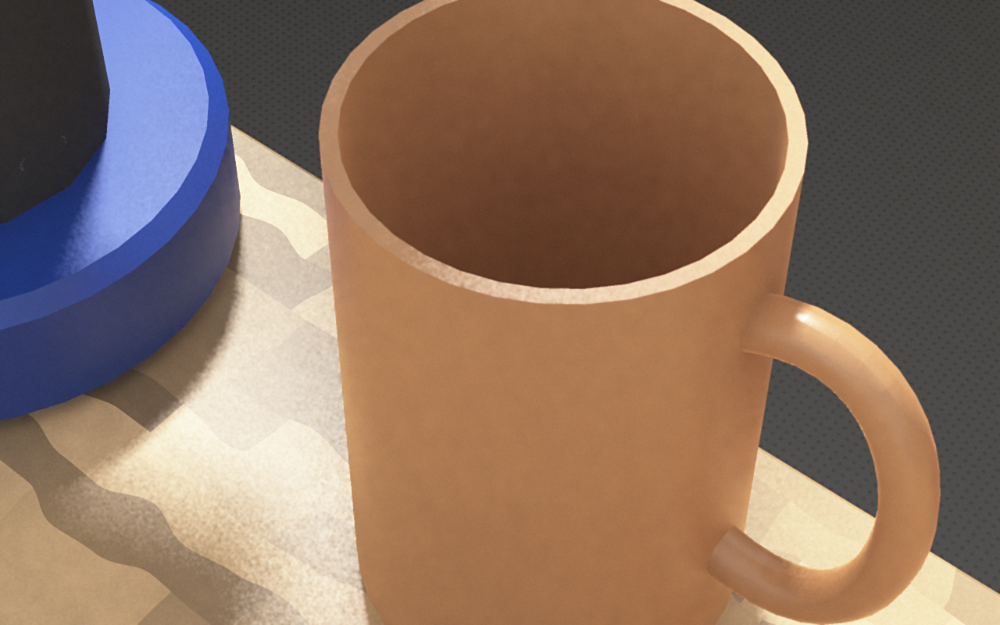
Tell me by how much the spot at pixel (x=100, y=344) is farther from the camera than the spot at pixel (x=543, y=301). In centimetres, please.
Answer: 12.2 centimeters
Checking: how far is the mug at (x=595, y=390) from my camera right now in centimetres?
Answer: 29.5 centimeters
Let me know the depth of the spot at pixel (x=558, y=474). In centimetres, please.
Answer: 31.0 centimeters
